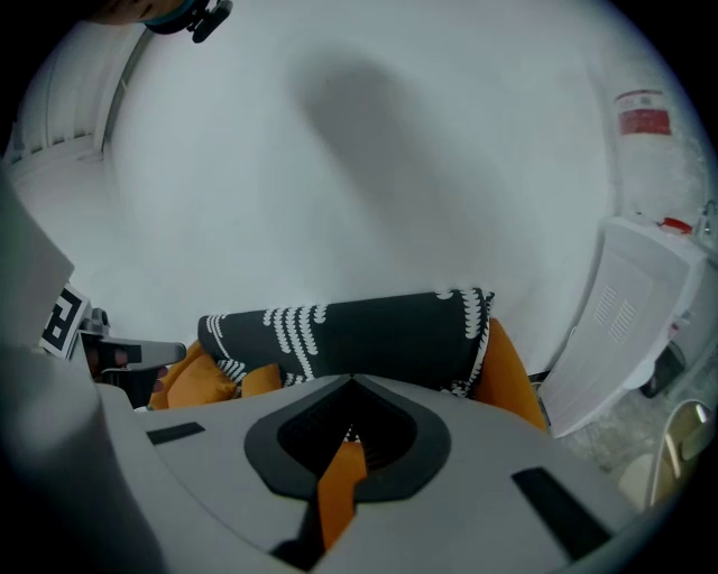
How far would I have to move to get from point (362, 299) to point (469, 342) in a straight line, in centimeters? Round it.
31

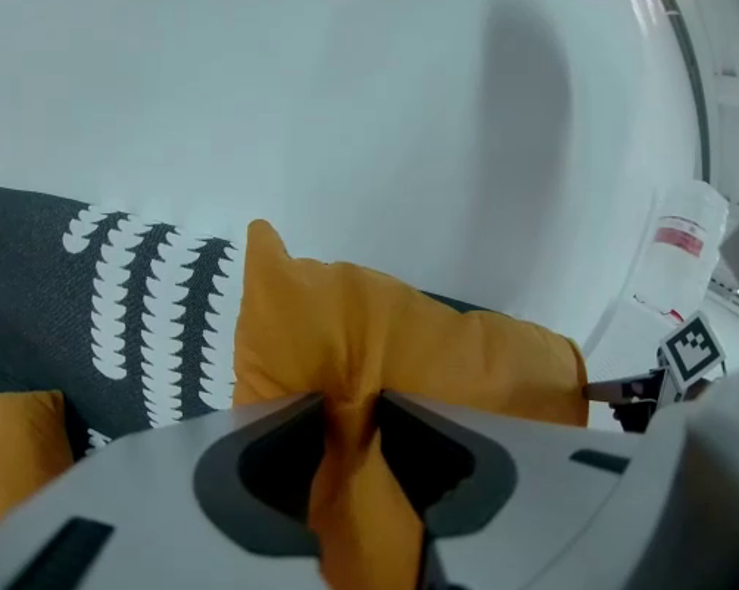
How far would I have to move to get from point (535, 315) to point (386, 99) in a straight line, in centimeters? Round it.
45

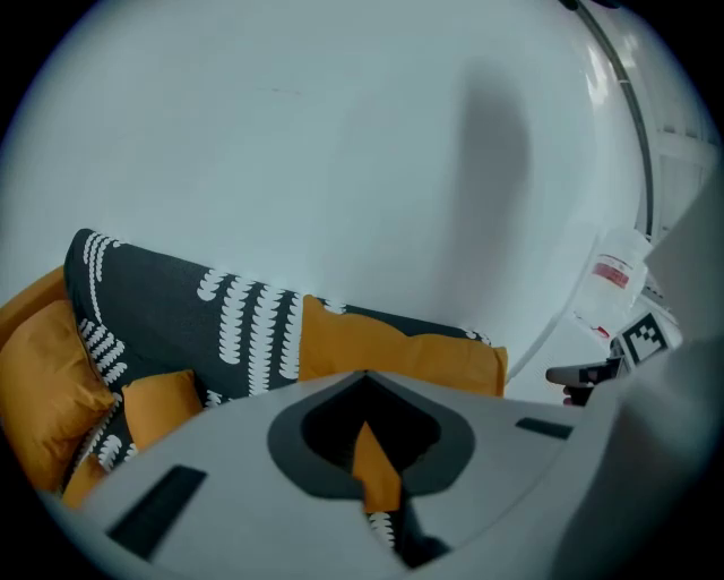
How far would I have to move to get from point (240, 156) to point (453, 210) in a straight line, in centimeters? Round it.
38

